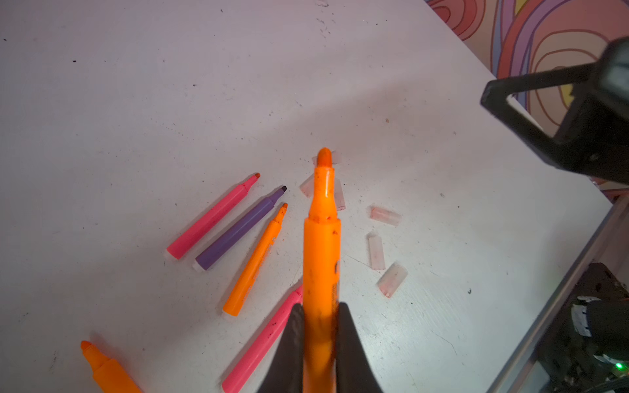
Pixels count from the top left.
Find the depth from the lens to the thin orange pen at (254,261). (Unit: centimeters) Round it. 23 centimeters or so.
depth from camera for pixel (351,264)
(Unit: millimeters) Pixel (351,264) sits about 260 millimeters away.
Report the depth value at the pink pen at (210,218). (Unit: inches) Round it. About 9 inches from the camera.
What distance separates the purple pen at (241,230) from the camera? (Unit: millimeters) The camera is 235 millimeters from the purple pen at (241,230).
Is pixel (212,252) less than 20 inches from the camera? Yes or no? Yes
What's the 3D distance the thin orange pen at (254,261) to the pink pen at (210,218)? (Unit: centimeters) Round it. Close to 6 centimeters.
